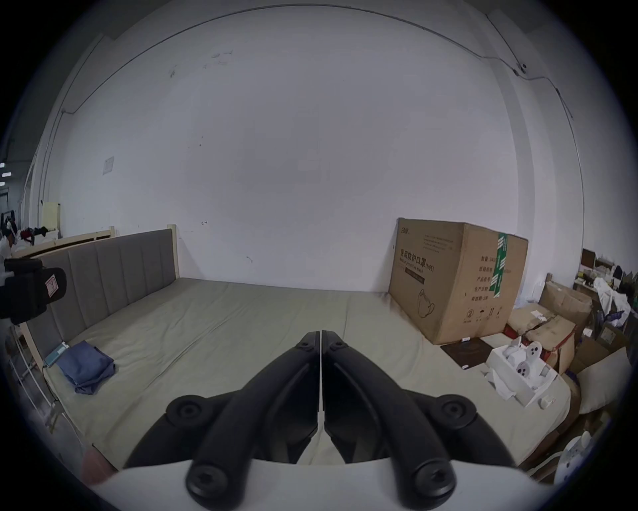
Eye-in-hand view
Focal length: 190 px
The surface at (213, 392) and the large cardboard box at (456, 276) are 84.7cm apart.
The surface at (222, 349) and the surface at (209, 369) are 10.4cm apart.
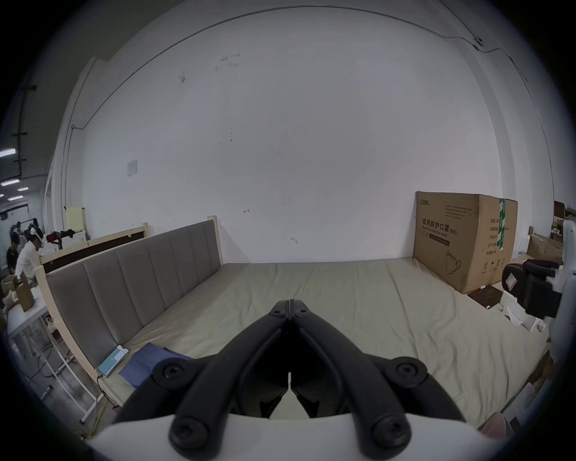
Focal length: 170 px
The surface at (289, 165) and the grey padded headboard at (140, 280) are 106.4cm apart.
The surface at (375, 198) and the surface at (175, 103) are 190.7cm apart.
